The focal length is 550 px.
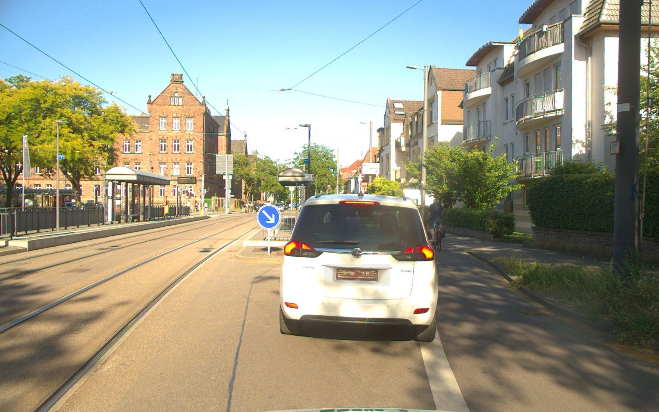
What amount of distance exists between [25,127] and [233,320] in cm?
5310

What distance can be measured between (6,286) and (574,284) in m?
10.0

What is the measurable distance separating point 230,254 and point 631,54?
37.4 ft

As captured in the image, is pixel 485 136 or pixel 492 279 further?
pixel 485 136

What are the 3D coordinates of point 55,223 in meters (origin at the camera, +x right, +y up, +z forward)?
(-12.28, -0.88, 24.33)

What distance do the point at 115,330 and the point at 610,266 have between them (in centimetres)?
671

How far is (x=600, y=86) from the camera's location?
78.3 ft

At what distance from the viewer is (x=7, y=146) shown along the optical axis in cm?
5125

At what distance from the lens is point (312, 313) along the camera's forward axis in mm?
5788

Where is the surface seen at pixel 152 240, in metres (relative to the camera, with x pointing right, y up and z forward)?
(-7.39, -1.48, 22.50)

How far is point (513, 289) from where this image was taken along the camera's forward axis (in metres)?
10.8

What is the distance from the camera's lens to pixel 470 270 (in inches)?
539

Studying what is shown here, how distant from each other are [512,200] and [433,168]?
524cm

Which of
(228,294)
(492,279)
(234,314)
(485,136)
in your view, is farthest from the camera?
(485,136)

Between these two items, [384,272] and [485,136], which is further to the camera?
[485,136]

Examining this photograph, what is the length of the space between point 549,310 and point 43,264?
38.8 feet

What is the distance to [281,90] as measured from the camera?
21.2 meters

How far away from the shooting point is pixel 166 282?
10.8m

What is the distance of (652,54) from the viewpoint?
28.8 feet

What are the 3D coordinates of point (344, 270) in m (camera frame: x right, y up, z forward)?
(0.11, -0.68, 5.83)

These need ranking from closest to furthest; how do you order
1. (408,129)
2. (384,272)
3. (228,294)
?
(384,272) < (228,294) < (408,129)

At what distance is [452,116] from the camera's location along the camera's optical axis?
49996 mm

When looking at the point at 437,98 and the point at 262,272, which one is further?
the point at 437,98
